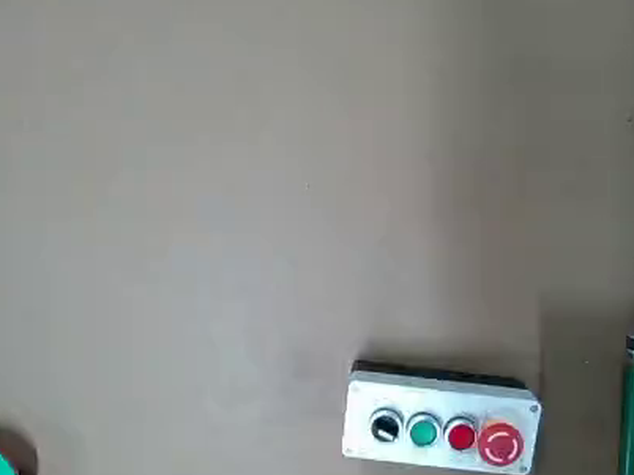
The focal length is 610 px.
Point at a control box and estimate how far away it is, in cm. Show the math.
Location: (440, 423)
Endpoints: (344, 407), (538, 430)
Span in the image = sqrt((538 - 344)^2 + (430 - 407)^2) = 195 px
Physical span: about 17.2 cm
Distance = focal length * physical span / span in the image = 610 * 17.2 / 195 = 53.8 cm
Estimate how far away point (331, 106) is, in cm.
55.2
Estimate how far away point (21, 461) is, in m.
0.614
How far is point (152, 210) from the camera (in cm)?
56.8
